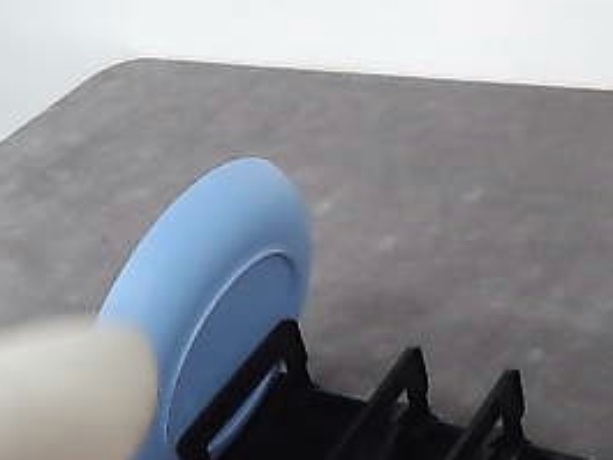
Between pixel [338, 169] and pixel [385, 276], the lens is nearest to pixel [385, 276].
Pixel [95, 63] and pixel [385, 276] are 61cm apart.
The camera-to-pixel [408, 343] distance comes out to 65cm.
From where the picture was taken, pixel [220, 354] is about 52cm away.
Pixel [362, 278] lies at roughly 72cm from the camera.
